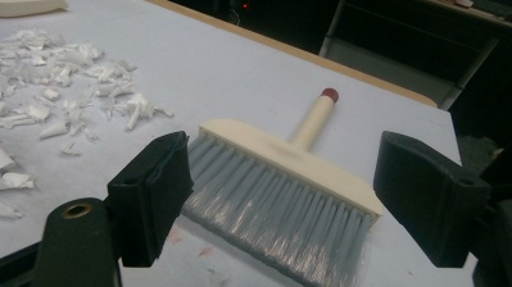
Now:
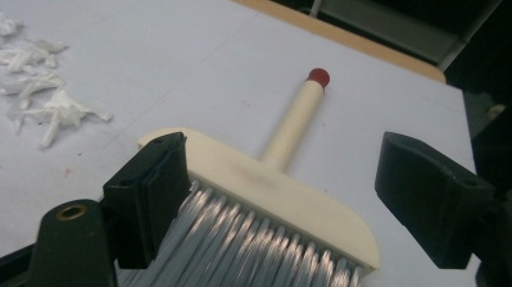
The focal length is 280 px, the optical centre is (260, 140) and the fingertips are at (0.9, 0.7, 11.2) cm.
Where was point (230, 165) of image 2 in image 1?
[267, 144]
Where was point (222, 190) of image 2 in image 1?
[263, 159]
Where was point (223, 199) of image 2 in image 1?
[263, 166]
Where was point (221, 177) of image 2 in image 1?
[261, 150]
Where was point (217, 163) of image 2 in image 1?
[258, 142]
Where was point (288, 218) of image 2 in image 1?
[312, 179]
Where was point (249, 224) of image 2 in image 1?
[283, 184]
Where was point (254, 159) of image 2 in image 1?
[285, 141]
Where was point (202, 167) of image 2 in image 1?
[246, 144]
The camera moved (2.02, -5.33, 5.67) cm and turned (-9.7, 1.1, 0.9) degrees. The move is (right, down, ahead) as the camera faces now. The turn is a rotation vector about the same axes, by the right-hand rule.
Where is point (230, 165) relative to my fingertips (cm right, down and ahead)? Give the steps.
In image 1: (267, 144)
Lens distortion: small
With the camera's turn undone = (267, 144) rotated by (9.7, -1.1, -0.9) degrees = (261, 96)
Shift in y = 96 - 165 = -69 px
Pixels from centre = 96 - 140 = -44 px
Depth = (focal length * move down - pixels from centre * move ahead) / shift = (280 * (-5.33) - (-44) * 5.67) / (-69) = (-1492.4 - (-249.48)) / (-69) = -1242.92 / (-69) = 18.0 cm
Right of the camera = (x - centre x) * depth / focal length = (230 - 260) * 18.0 / 280 = -1.9 cm
Down from the camera = (y - centre y) * depth / focal length = (165 - 140) * 18.0 / 280 = 1.6 cm
Offset = (right, down, depth) - fingertips = (-1.9, 1.6, 18.0) - (0.9, 0.7, 11.2) = (-2.8, 0.9, 6.8) cm
Is that point where the fingertips would close? no
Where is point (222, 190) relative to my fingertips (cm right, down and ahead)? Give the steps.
In image 1: (263, 159)
Lens distortion: small
With the camera's turn undone = (263, 159) rotated by (9.7, -1.1, -0.9) degrees = (258, 111)
Shift in y = 111 - 190 = -79 px
Pixels from centre = 111 - 140 = -29 px
Depth = (focal length * move down - pixels from centre * move ahead) / shift = (280 * (-5.33) - (-29) * 5.67) / (-79) = (-1492.4 - (-164.43)) / (-79) = -1327.97 / (-79) = 16.8 cm
Right of the camera = (x - centre x) * depth / focal length = (222 - 260) * 16.8 / 280 = -2.3 cm
Down from the camera = (y - centre y) * depth / focal length = (190 - 140) * 16.8 / 280 = 3.0 cm
Offset = (right, down, depth) - fingertips = (-2.3, 3.0, 16.8) - (0.9, 0.7, 11.2) = (-3.2, 2.3, 5.6) cm
Is that point where the fingertips would close? no
